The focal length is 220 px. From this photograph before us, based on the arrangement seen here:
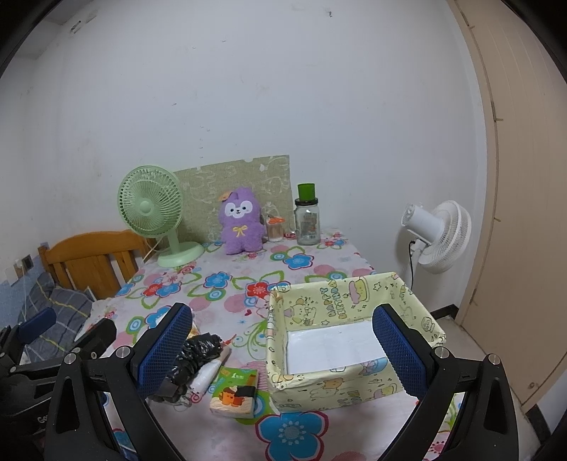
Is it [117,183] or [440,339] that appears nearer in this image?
[440,339]

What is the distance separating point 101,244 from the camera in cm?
72.7

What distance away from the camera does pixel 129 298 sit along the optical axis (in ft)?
1.536

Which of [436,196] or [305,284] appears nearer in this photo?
[305,284]

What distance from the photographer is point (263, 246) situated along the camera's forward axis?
0.709m

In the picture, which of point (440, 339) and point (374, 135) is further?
point (374, 135)

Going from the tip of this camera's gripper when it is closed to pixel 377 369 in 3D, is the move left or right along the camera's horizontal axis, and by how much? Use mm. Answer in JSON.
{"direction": "right", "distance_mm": 91}

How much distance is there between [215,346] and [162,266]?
18.56 inches

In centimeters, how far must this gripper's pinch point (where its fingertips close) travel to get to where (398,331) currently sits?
7.0

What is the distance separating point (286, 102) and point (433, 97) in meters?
0.669

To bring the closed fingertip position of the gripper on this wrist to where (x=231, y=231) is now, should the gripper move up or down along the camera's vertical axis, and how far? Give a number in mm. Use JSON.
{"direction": "up", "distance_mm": 75}

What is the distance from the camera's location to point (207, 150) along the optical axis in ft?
2.249

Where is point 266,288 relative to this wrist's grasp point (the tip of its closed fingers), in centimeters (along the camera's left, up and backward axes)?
(3.5, -6.6, -35.5)

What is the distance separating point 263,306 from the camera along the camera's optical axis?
427mm

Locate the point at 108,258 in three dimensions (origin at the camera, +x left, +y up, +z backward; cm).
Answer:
(80.6, -7.1, -78.0)

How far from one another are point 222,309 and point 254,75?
743 millimetres

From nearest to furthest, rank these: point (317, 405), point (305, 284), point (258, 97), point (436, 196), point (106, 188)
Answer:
point (317, 405) < point (305, 284) < point (258, 97) < point (106, 188) < point (436, 196)

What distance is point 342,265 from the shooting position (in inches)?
21.42

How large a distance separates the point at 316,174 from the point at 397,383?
2.260 ft

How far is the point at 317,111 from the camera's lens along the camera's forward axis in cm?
65.8

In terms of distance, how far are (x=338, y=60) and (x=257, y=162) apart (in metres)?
0.516

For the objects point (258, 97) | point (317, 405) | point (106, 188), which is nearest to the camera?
point (317, 405)

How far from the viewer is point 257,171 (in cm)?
72.9

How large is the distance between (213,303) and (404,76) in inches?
41.50

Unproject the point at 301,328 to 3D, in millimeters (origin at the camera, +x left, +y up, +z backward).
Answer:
(-31, -135, -330)

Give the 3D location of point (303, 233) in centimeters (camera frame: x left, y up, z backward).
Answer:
(-6.7, 3.0, -67.4)

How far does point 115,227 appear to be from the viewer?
742 mm
